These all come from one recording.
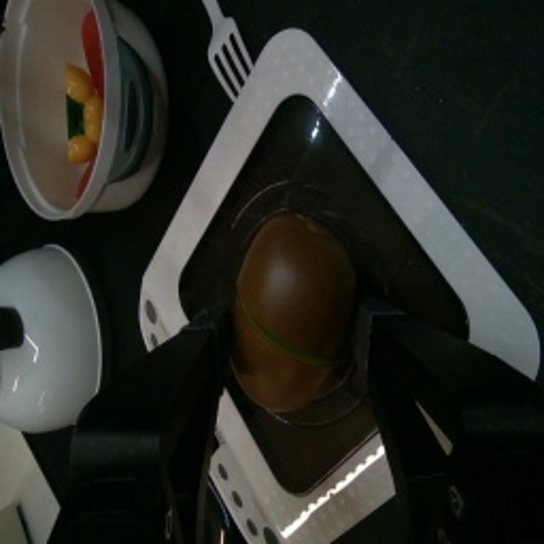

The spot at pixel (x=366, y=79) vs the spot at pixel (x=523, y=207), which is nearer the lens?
The spot at pixel (x=523, y=207).

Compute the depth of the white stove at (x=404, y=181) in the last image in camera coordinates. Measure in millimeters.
150 millimeters.

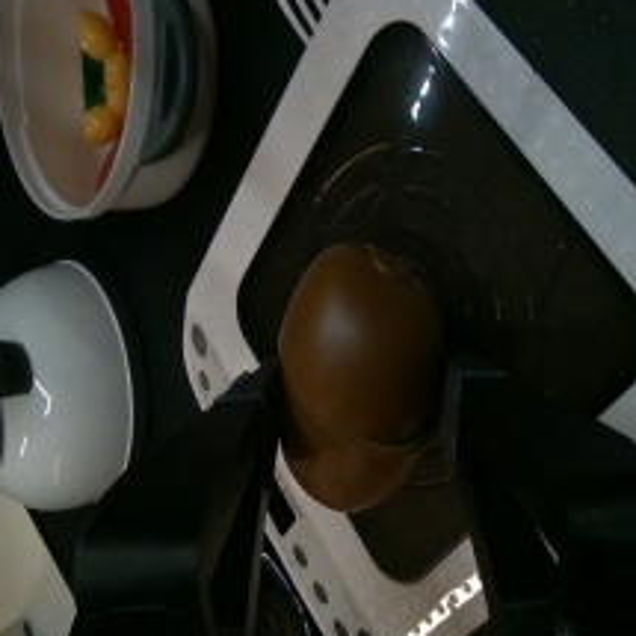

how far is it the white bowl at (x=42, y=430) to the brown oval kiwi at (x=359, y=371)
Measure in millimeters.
213 millimeters.

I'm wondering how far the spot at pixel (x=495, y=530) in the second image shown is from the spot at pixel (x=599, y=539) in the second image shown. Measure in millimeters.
41 millimeters.

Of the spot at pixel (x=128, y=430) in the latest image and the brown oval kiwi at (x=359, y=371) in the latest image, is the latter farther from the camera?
No.

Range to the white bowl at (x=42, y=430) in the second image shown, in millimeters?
253 millimeters.

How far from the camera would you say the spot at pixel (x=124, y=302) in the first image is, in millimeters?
261 millimeters.

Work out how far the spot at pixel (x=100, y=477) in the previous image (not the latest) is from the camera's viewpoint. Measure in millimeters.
70 millimeters.

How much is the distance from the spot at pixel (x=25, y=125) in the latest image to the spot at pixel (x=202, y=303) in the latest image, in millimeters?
122 millimeters.

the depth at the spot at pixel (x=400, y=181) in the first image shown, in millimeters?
150 millimeters.

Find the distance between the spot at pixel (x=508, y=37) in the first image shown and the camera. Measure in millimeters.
134 millimeters.

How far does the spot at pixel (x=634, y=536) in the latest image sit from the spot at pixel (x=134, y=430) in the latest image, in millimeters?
256 millimeters.

